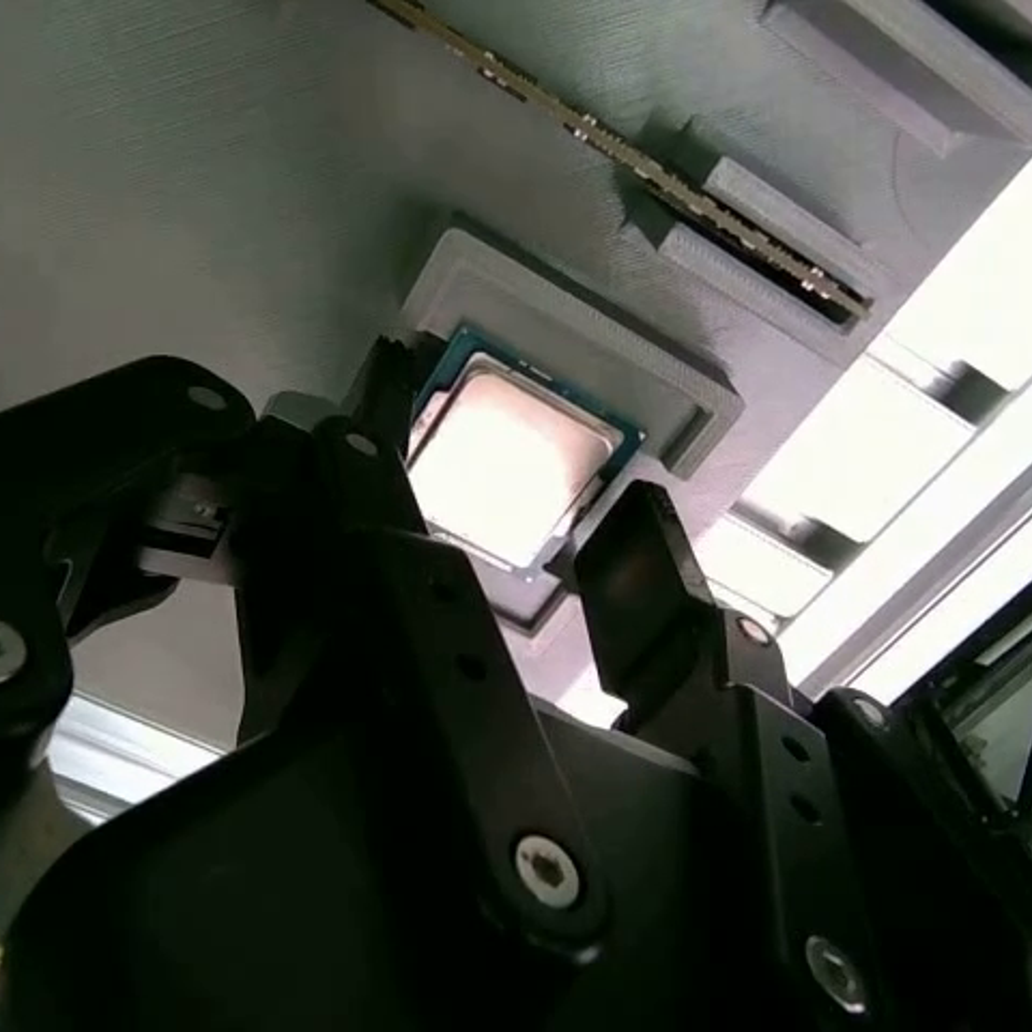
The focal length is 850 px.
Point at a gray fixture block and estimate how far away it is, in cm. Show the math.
Position in the image: (482, 284)
Opposite edges: (425, 267), (725, 431)
Apparent size = √((725 - 425)² + (431 - 267)²) = 342 px
True size ≈ 5.8 cm
Depth = focal length · true size / apparent size = 850 · 5.8 / 342 = 14.4 cm
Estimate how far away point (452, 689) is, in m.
0.076
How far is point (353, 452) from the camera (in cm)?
11.0
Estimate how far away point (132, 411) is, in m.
0.100
